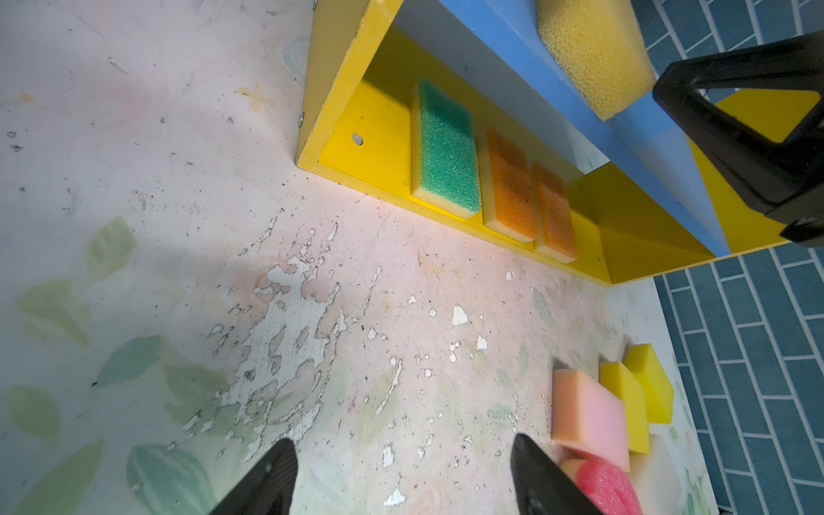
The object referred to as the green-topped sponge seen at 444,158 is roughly 11 cm long.
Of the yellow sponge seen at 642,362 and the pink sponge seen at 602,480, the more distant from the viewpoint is the yellow sponge.
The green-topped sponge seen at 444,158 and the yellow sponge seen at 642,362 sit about 42 cm from each other.
